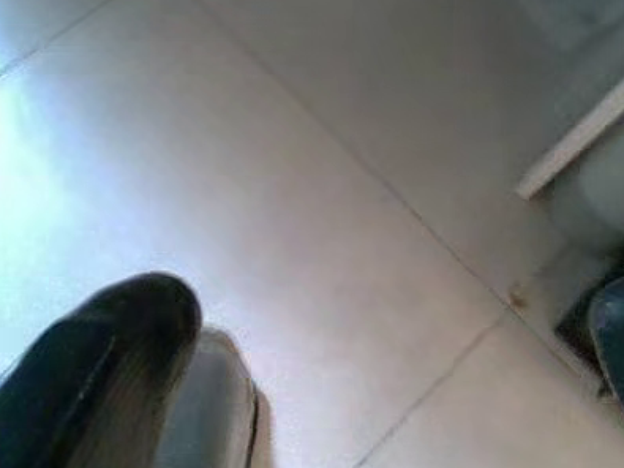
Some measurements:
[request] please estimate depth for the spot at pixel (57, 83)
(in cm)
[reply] 72.3
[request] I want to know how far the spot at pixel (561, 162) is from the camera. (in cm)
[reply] 63.0
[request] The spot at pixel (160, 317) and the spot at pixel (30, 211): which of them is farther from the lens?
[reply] spot at pixel (30, 211)
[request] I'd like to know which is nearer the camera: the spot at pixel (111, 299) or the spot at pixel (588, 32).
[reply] spot at pixel (111, 299)
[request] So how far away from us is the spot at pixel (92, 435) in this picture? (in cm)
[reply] 6.6
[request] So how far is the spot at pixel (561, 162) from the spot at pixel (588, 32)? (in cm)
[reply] 27.4
